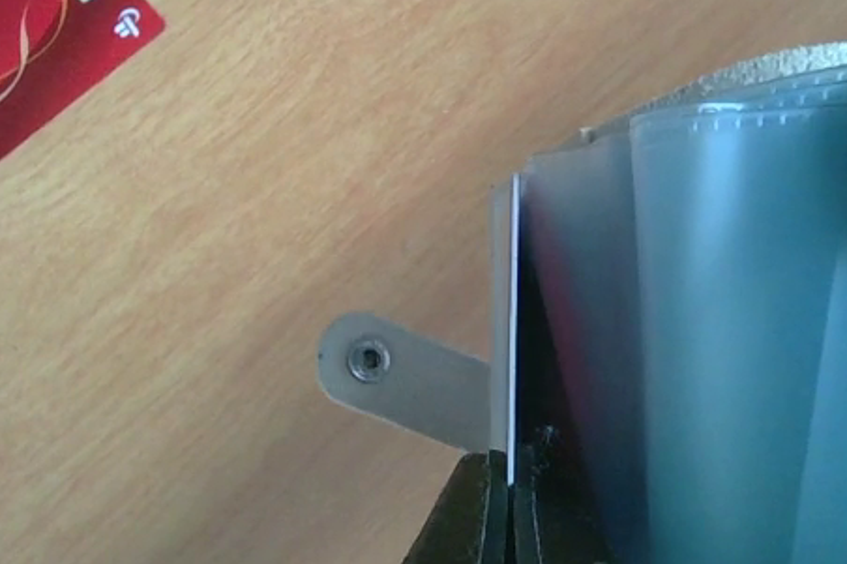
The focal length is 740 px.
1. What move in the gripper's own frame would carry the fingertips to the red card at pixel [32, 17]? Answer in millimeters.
left 164, up 28, forward 183
